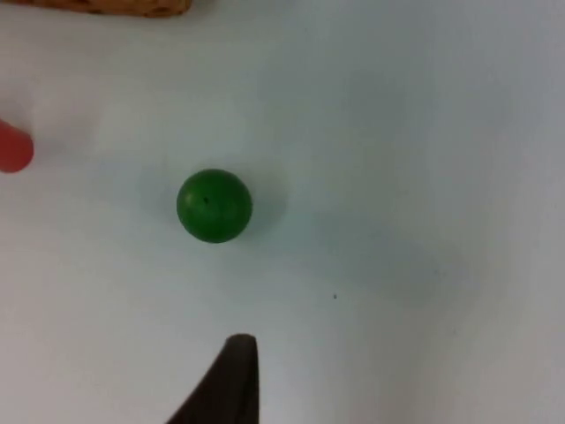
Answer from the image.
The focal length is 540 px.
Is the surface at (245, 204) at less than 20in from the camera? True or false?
true
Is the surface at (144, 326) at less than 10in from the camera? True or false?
false
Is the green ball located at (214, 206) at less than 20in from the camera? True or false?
true
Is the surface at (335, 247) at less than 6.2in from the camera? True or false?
false
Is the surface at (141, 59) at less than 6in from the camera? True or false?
false
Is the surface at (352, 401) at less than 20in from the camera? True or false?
true
